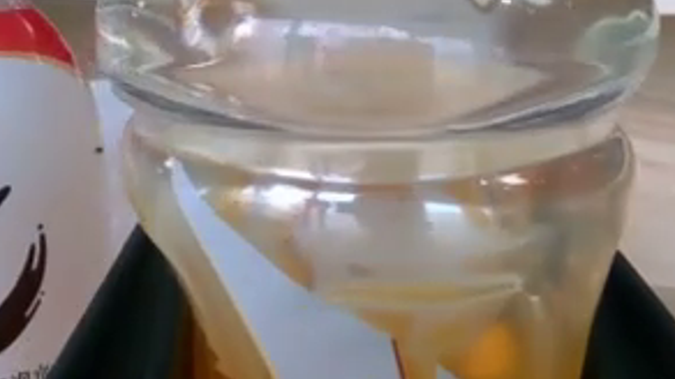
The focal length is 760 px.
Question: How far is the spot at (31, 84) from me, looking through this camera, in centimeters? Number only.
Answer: 13.9

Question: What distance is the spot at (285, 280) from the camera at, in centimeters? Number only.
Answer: 8.4

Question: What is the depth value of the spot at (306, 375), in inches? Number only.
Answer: 3.4

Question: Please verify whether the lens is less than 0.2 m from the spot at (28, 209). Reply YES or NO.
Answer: YES

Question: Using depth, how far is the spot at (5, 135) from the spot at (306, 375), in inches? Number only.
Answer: 3.2

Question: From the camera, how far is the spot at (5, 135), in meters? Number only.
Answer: 0.134

